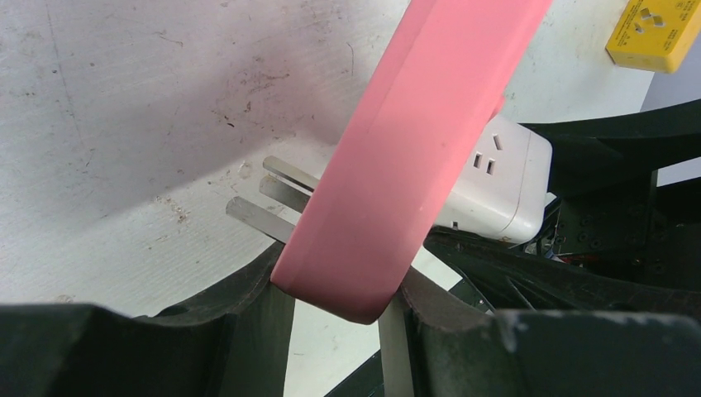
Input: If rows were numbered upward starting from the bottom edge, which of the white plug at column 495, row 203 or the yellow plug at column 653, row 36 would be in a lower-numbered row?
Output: The white plug
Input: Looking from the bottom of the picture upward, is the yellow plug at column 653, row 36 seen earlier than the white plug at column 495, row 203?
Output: No
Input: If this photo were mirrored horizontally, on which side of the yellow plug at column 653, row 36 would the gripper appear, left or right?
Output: Right
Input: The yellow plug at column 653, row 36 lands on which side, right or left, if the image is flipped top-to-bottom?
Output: Right
